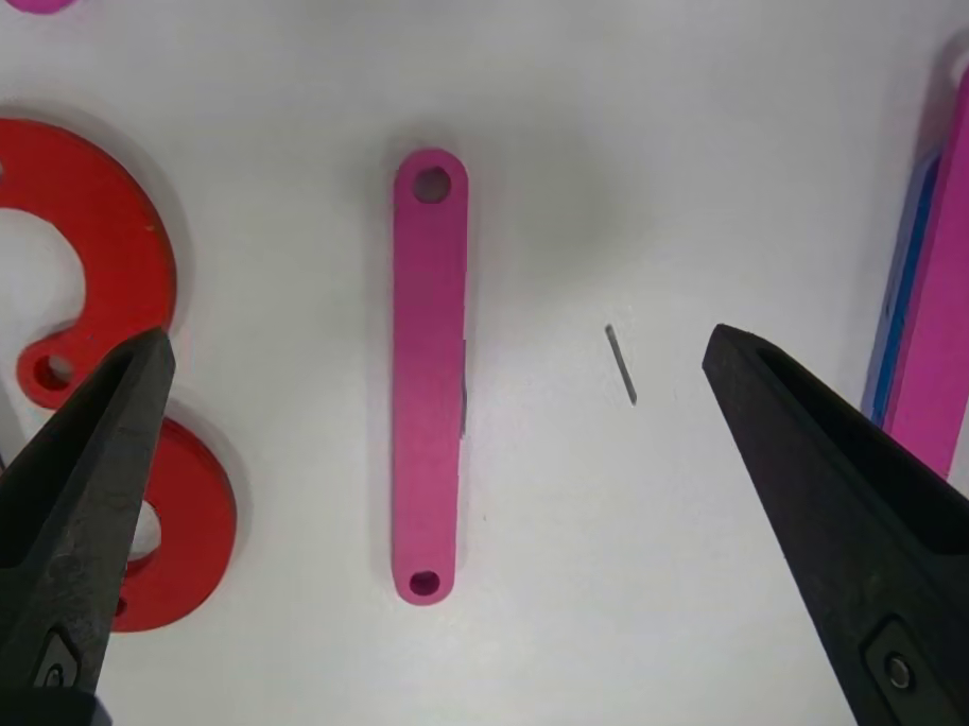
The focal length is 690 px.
Can the camera see the slanted pink strip right now? Answer yes or no.
yes

Locate any red arcs with one point.
92,265

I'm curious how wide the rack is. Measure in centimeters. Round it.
not found

